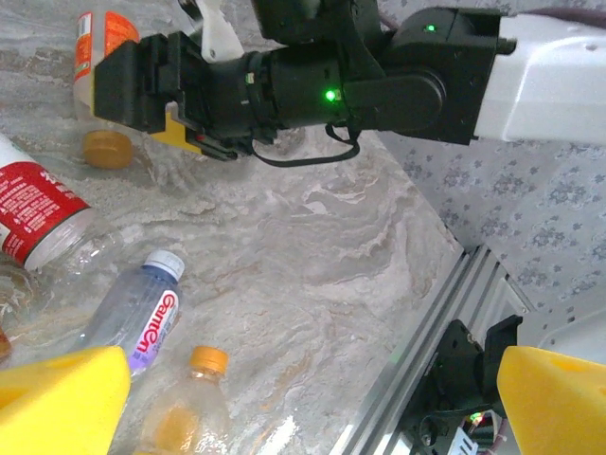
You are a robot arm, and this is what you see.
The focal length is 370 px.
Input: Suppose a half-photo thumbnail must include the bottle at (133, 319). Which half, left or right, should it show?
Output: Left
Input: To line up the gripper with the bottle at (133, 319), which way, left or right, should the gripper be moved in the camera's view?
Output: Left
